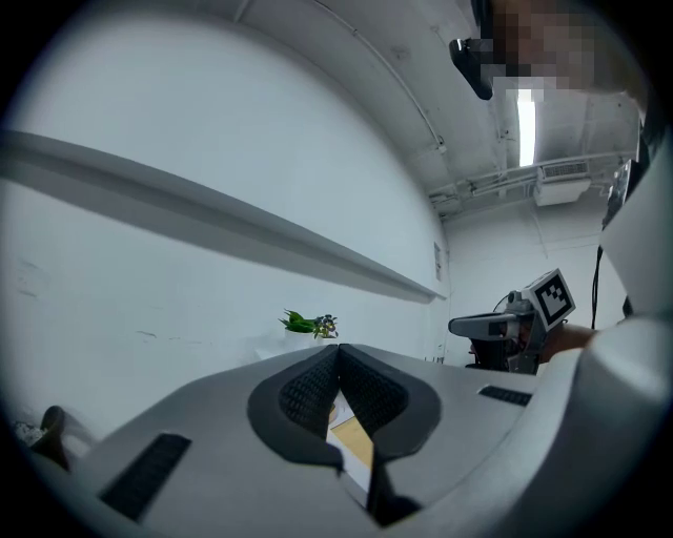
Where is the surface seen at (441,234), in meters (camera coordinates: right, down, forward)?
(2.006, -0.653, 2.724)

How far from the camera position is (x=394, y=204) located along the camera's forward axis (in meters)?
1.279

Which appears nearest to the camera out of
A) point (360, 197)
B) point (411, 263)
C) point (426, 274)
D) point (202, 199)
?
point (202, 199)

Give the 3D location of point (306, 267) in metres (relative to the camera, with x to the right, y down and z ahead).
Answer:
(-0.154, -0.005, 0.777)

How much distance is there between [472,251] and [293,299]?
3.344m

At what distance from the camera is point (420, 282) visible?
1.483 m

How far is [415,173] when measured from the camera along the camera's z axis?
2061mm

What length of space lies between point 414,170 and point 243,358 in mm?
2800

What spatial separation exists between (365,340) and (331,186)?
0.991 metres

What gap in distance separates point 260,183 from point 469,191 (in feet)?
9.264

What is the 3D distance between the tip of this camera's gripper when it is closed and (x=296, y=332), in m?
0.478

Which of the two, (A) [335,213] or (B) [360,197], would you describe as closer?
(A) [335,213]

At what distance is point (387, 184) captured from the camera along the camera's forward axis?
124.0 centimetres

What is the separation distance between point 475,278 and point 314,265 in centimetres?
303.3

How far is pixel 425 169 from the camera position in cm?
194.6

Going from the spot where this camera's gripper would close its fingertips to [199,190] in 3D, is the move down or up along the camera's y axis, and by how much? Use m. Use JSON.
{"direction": "up", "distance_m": 0.303}

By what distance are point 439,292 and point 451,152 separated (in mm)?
1965

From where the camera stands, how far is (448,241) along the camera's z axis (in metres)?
2.910

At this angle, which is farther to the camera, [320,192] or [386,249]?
[386,249]

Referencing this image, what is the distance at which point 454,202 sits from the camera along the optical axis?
2.450 metres

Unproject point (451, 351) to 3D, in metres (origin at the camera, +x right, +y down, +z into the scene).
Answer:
(1.920, 1.403, 2.152)

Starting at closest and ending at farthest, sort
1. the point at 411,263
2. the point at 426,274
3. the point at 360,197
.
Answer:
1. the point at 360,197
2. the point at 411,263
3. the point at 426,274

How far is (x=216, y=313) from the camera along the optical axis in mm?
485

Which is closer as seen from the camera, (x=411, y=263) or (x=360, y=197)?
(x=360, y=197)

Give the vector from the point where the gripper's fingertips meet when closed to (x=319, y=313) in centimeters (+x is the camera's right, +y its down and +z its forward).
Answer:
(-10.3, 18.2, 69.2)

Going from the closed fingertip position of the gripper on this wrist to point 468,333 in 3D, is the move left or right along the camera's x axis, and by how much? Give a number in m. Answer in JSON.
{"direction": "right", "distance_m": 0.189}

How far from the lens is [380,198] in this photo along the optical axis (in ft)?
3.605
